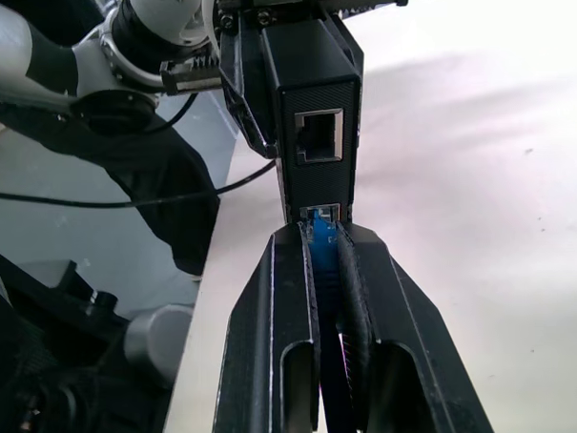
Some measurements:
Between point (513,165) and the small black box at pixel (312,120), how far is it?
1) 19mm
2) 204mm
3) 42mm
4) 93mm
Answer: 2)
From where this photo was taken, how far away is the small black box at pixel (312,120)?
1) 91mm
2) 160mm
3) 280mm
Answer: 1)
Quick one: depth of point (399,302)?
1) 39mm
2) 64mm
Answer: 2)
